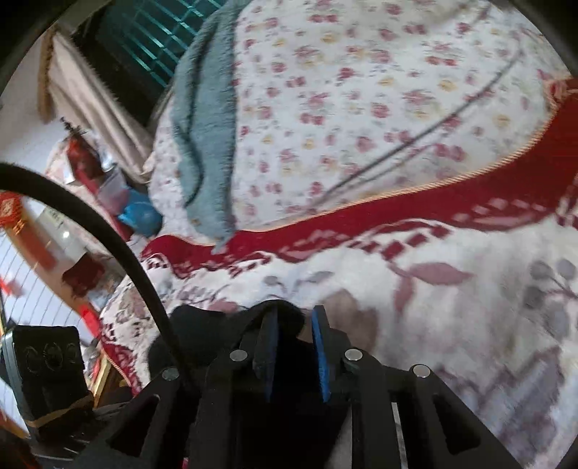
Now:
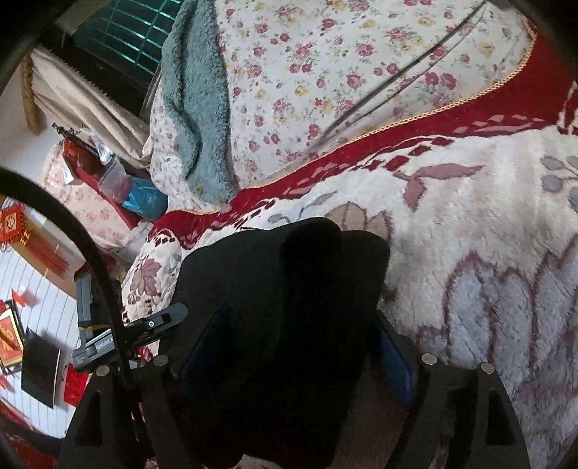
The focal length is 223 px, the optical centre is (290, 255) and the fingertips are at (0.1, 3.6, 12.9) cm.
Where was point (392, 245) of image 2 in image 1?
[375, 349]
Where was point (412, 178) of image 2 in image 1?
[405, 275]
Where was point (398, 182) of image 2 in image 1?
[391, 276]
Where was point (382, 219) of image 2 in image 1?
[370, 318]
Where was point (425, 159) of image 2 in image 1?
[421, 253]
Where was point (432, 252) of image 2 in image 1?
[408, 364]
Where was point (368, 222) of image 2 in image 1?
[358, 317]
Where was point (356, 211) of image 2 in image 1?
[349, 303]
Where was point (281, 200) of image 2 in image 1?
[278, 259]
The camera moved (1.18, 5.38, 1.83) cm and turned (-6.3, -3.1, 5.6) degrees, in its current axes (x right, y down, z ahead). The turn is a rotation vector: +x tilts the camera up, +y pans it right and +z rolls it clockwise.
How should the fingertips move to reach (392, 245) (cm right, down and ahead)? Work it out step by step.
Same point in image 1: (375, 349)
Lens distortion: too large to triangulate
Depth by eye ≈ 13.6 cm
Right of the camera ≈ 6.7 cm
Down from the camera ≈ -0.6 cm
Offset = (right, down, depth) - fingertips = (6.7, -0.6, 13.6) - (0.1, 3.6, 12.9) = (6.6, -4.2, 0.7) cm
Would the fingertips close on that exact spot? no
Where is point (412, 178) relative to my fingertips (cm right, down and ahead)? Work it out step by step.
Same point in image 1: (405, 275)
Lens distortion: too large to triangulate
Depth by eye ≈ 16.2 cm
Right of the camera ≈ 10.5 cm
Down from the camera ≈ -6.6 cm
Offset = (right, down, depth) - fingertips = (10.5, -6.6, 16.2) - (0.1, 3.6, 12.9) = (10.4, -10.2, 3.3) cm
Would the fingertips close on that exact spot? no
